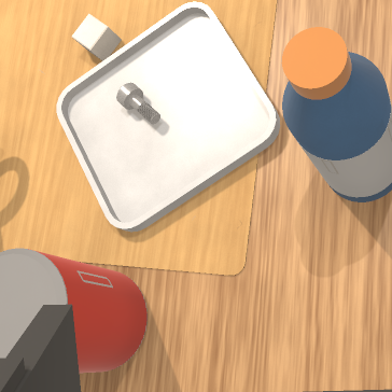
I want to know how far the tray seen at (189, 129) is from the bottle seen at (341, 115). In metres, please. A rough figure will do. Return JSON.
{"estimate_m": 0.20}
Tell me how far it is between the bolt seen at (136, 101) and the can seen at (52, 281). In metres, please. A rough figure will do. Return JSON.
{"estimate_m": 0.17}
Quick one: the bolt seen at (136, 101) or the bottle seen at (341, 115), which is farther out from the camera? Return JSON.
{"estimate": "bolt"}
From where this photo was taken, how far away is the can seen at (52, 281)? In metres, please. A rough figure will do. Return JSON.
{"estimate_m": 0.37}
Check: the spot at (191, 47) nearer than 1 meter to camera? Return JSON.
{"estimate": true}
